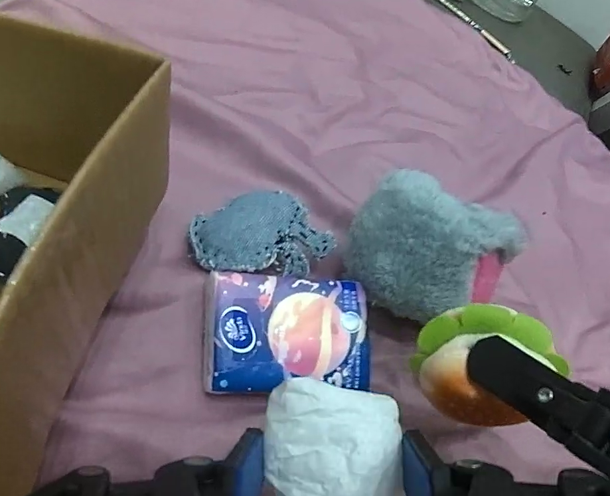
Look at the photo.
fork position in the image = Fork not found.
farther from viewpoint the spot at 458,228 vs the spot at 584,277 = The spot at 584,277.
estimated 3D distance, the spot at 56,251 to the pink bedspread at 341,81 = 27.7 centimeters.
